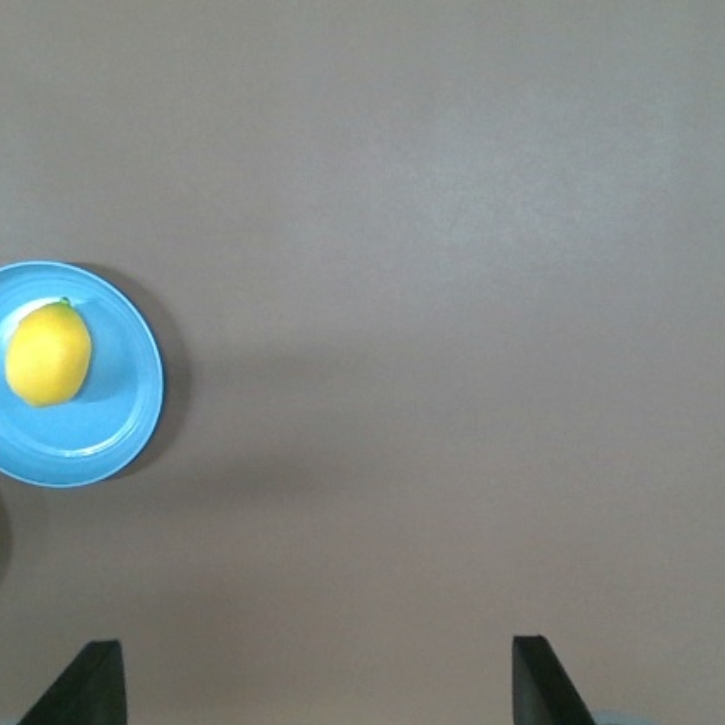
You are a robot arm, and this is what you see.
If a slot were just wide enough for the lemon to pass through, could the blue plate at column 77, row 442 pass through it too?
no

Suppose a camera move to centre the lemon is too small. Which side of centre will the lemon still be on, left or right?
left

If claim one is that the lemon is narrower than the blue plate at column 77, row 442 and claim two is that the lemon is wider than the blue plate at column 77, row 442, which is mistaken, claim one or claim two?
claim two

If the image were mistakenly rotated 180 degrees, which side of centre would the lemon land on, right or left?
right

